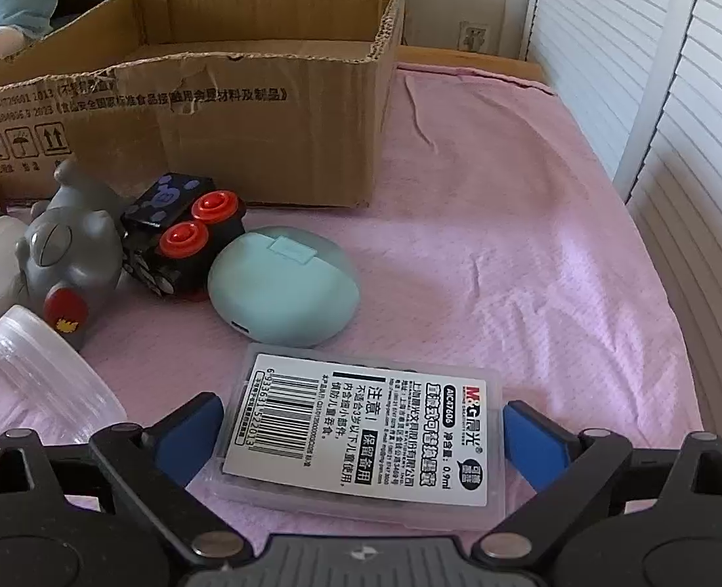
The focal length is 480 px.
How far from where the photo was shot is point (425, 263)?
20.7cm

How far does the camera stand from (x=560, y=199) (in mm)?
241

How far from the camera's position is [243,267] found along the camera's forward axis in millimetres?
175

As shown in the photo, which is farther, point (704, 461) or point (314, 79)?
point (314, 79)

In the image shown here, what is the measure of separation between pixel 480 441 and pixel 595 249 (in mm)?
124

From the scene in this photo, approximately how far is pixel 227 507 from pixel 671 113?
56.2 centimetres

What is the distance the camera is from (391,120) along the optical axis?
0.298m

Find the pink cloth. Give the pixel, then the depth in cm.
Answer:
(510, 232), 22.3 cm

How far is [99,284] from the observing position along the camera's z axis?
0.151 meters

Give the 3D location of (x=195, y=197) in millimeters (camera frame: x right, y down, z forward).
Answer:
(-69, -40, 193)

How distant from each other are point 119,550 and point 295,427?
9.1 centimetres

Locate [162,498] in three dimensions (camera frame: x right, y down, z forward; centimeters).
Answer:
(-3.0, 3.1, 6.6)

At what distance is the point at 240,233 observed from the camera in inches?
7.86

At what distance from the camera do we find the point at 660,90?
45.2 centimetres

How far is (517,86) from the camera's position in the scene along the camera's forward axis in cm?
35.6

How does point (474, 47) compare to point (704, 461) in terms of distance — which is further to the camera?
point (474, 47)

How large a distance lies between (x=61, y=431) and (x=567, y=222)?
241 mm

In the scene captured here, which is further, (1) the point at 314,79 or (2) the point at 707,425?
(2) the point at 707,425
